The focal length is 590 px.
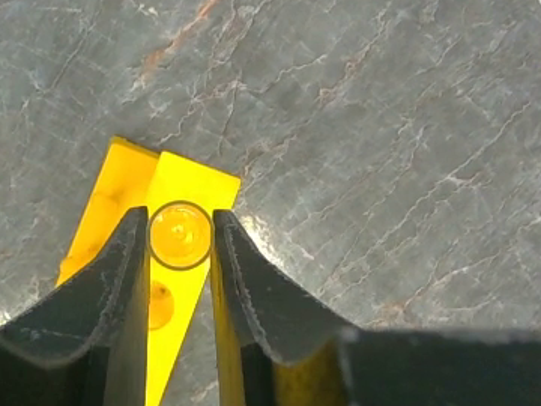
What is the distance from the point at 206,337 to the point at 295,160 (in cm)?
11.7

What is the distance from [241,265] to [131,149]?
9.63 inches

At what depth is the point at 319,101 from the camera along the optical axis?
364 mm

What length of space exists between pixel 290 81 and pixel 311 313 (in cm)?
28.9

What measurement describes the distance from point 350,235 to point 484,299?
8.7 cm

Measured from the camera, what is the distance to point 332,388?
3.9 cm

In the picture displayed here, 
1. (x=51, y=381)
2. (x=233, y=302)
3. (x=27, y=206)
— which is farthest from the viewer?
(x=27, y=206)

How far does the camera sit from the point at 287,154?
14.20 inches

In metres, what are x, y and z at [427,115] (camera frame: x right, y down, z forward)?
(0.095, -0.055, 0.372)

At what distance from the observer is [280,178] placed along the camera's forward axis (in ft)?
1.18

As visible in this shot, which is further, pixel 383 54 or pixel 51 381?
pixel 383 54

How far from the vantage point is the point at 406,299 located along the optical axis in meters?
0.37

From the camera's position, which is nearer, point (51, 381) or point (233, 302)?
point (51, 381)

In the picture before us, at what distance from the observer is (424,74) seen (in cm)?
37.3

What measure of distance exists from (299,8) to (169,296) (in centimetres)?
20.3

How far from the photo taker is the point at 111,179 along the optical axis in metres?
0.33

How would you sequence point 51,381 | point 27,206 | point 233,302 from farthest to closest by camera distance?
point 27,206 > point 233,302 > point 51,381

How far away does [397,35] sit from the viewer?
37.1 centimetres

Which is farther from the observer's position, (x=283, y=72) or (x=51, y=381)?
(x=283, y=72)

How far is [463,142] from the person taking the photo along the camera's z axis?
1.230ft

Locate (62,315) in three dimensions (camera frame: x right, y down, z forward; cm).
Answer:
(-2.9, 1.6, 8.2)

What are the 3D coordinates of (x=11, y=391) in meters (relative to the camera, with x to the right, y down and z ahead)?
(-0.017, 0.012, 0.037)

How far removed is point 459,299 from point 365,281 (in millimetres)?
56
